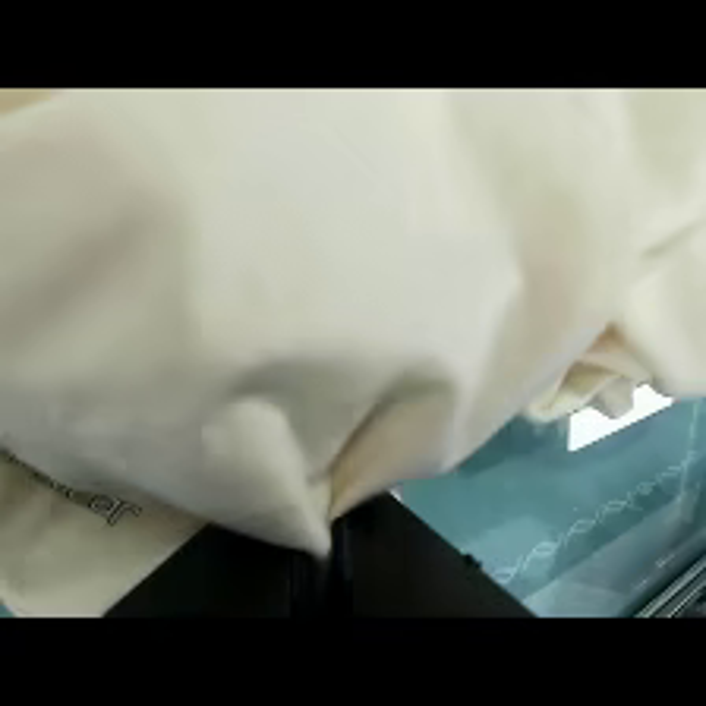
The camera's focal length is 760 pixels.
I'd like to know which is nearer the camera: the point at (638, 568) or the point at (568, 483).
A) the point at (568, 483)
B) the point at (638, 568)
A

does the point at (587, 499) sit further than 70 cm away from the lens
A) Yes
B) No
B

What's the depth of the point at (568, 568) in this frame?
A) 8.2 cm
B) 37.1 cm
C) 17.4 cm
B

The point at (676, 493) and the point at (568, 483): distance?
A) 13.0 cm
B) 22.8 cm
C) 7.5 cm
A

Need depth of the point at (685, 565) from the camera.
A) 32.2 cm
B) 21.7 cm
C) 14.6 cm
D) 47.8 cm
D

Please tell me whether the point at (581, 572) or the point at (676, 493) is farther from the camera.
A) the point at (676, 493)
B) the point at (581, 572)
A

What is the true 3D distance from the point at (685, 565) to the point at (638, 568)?
A) 12.6 cm
B) 7.2 cm
C) 4.1 cm
B

